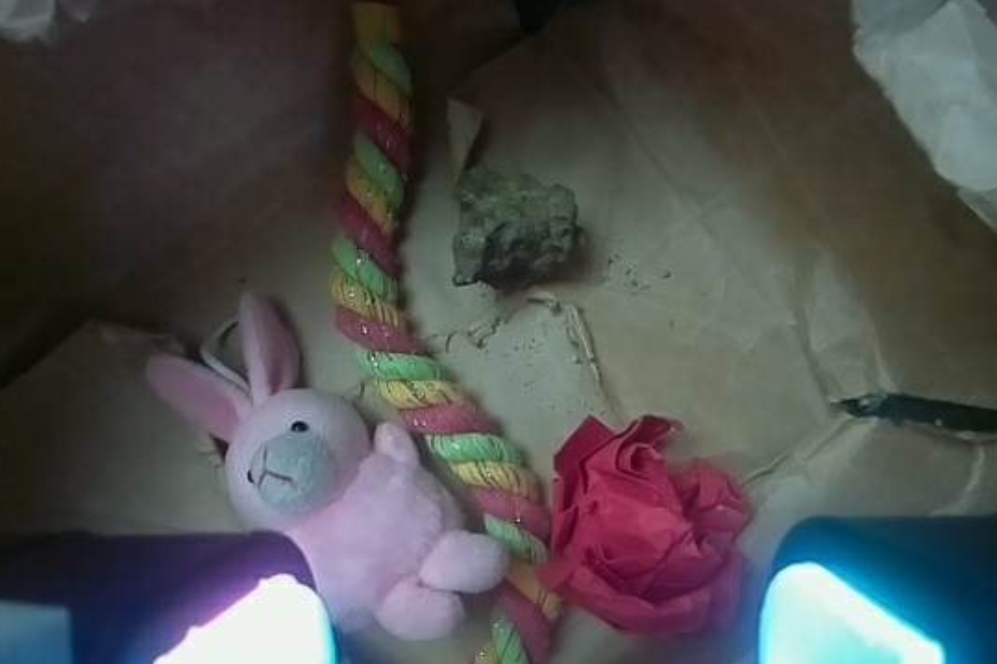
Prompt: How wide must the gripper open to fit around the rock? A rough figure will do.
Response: About 3 cm

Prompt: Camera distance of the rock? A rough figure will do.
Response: About 16 cm

